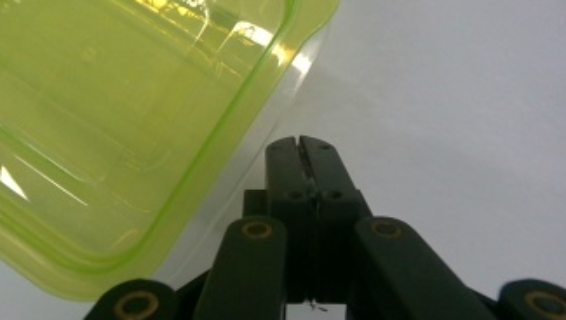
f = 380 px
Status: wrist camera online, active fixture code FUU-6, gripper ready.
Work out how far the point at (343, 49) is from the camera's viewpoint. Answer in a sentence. I'd estimate 14.8 centimetres.
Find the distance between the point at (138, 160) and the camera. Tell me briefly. 13.5 centimetres.
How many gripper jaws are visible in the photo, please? Two jaws
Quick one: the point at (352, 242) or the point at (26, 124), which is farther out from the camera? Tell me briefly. Farther: the point at (26, 124)
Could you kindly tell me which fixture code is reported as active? FUU-6
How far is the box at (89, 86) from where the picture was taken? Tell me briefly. Somewhere near 13.6 centimetres.
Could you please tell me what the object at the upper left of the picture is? It is a translucent yellow-green plastic container.
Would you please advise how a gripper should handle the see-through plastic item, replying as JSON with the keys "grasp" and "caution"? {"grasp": "Close the jaws gently on the rim or edge", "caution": "Use light force, as thin plastic may flex or slip"}
